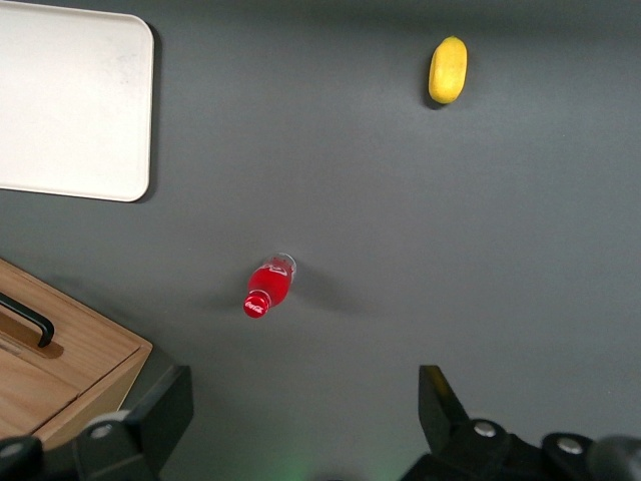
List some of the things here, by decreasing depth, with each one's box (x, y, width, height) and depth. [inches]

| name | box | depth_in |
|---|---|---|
| white rectangular tray | [0, 1, 153, 200] | 22.6 |
| wooden drawer box | [0, 260, 151, 188] | 20.4 |
| yellow plastic fruit | [429, 36, 38, 68] | 19.3 |
| red coca-cola bottle | [243, 253, 53, 66] | 17.8 |

